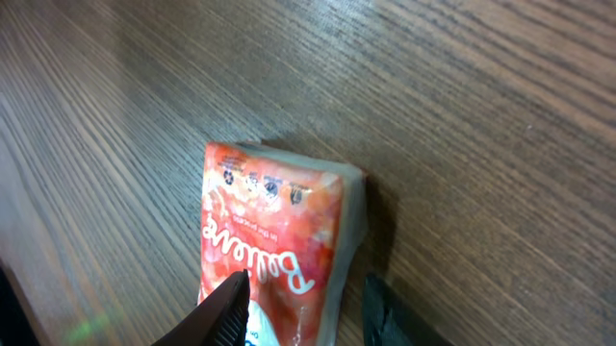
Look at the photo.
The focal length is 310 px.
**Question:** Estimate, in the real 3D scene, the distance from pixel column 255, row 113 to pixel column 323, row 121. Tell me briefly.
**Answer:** Around 3.1 centimeters.

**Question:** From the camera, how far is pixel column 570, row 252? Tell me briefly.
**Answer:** About 8.0 centimeters from the camera.

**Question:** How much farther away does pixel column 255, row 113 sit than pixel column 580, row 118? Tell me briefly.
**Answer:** 5.0 centimeters, approximately.

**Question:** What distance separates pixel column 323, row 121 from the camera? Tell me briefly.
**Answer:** Depth: 11.2 centimeters.

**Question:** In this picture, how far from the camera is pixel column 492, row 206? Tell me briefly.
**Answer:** 8.8 centimeters, roughly.

